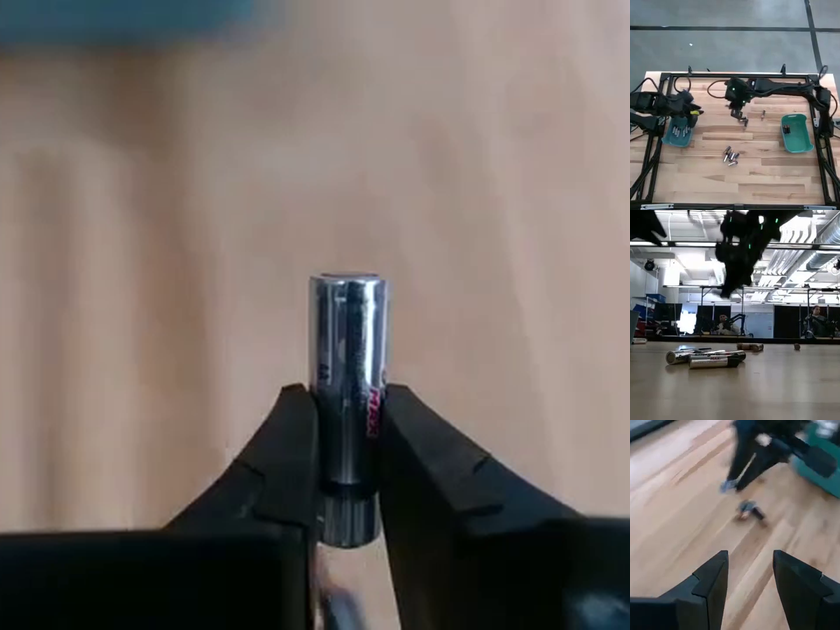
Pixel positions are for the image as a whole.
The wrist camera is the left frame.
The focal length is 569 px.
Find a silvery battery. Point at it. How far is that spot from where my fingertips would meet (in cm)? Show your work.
Where the fingertips would meet: at (347, 411), depth ≈ 10.9 cm
Silvery battery: at (347, 341), depth ≈ 9.3 cm
Forward = object depth − fingertip depth = 9.3 − 10.9 = -1.6 cm
Right of the fingertips ≈ -0.2 cm
Down from the fingertips ≈ -1.4 cm
Straight-line distance = √(forward² + right² + down²) = √((-1.6)² + (-0.2)² + (-1.4)²) = 2.1 cm
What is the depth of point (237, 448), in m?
0.25
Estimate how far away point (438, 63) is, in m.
0.28
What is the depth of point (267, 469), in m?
0.07
